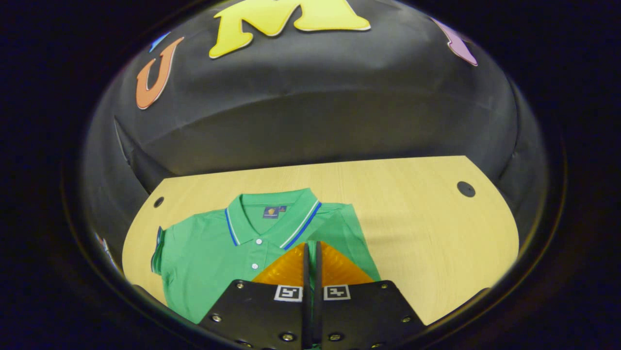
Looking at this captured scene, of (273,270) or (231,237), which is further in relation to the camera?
(231,237)

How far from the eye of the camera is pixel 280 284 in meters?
0.071

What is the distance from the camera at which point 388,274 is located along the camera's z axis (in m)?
0.141

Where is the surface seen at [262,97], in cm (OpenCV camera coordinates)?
(-9.8, -18.2, 26.0)

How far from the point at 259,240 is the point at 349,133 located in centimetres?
29.0

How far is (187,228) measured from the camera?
0.225 metres

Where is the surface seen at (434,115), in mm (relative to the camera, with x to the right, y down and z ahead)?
(305, -178, 262)

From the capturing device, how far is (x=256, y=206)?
26.9cm

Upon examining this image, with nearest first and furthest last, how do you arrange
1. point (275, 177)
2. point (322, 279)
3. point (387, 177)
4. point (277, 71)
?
point (322, 279)
point (277, 71)
point (387, 177)
point (275, 177)

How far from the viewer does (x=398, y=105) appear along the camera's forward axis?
0.261 m

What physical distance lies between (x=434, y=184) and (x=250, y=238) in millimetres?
362

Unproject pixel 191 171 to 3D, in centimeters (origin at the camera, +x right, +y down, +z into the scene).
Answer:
(-39.7, -2.7, 40.2)

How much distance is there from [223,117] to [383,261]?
419mm

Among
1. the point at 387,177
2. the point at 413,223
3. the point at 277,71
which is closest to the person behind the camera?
the point at 413,223

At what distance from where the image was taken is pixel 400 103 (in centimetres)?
25.7

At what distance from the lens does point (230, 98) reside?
0.837 ft

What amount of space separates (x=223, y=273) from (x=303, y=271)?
16.1cm

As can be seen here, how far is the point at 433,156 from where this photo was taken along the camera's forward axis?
322mm

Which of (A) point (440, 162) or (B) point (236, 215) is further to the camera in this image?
(A) point (440, 162)

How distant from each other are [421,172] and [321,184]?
0.229m

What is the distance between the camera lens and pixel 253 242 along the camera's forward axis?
0.659 ft

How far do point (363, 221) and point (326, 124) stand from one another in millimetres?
223

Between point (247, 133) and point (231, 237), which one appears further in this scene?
point (247, 133)
